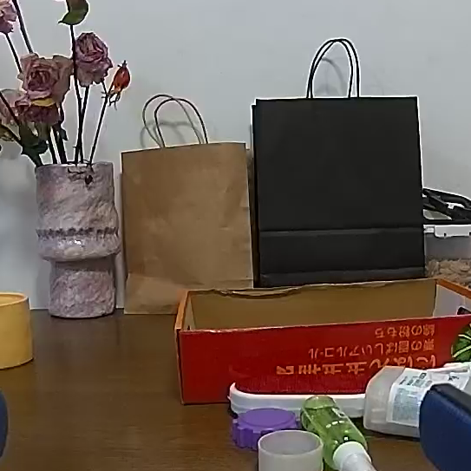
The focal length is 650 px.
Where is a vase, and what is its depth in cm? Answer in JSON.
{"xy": [76, 212], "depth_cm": 96.7}
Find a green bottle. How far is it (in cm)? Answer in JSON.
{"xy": [341, 440], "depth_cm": 42.6}
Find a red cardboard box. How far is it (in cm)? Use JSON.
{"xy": [307, 338], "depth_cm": 57.8}
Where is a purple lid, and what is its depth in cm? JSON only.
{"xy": [259, 424], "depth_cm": 48.4}
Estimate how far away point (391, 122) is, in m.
0.951
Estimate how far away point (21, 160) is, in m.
1.090
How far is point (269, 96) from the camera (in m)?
1.062
